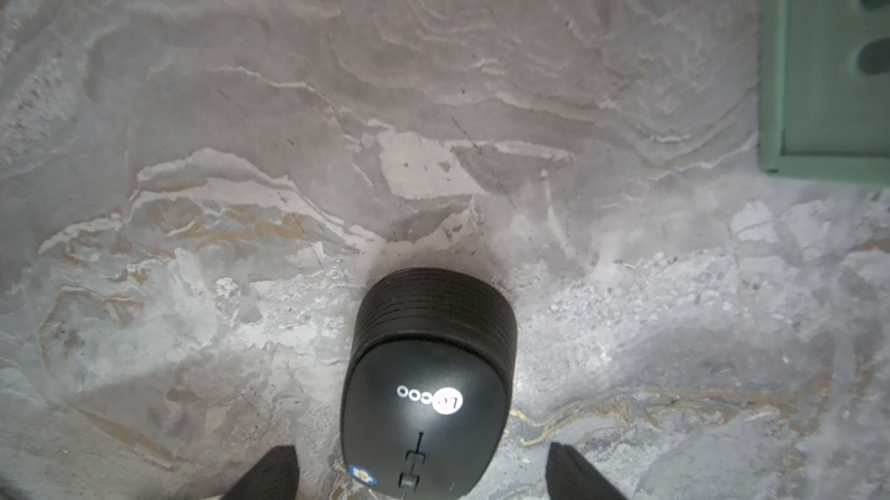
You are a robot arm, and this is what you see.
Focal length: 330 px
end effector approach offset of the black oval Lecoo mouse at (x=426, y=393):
1.4cm.
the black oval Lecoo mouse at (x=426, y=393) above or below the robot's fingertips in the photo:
Above.
